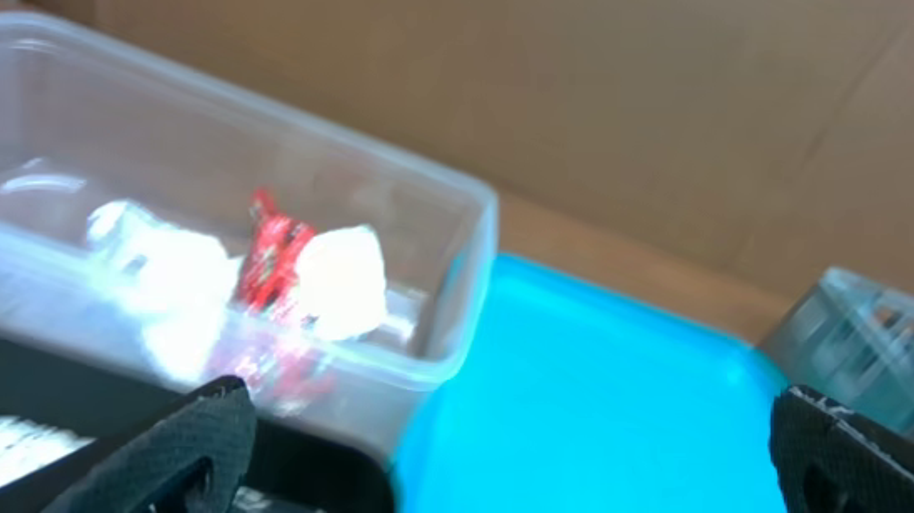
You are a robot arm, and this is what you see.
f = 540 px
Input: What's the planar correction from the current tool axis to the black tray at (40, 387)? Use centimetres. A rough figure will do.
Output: You'd move 19 centimetres to the left and 9 centimetres down.
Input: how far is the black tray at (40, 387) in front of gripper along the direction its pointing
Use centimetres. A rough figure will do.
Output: Looks like 9 centimetres.
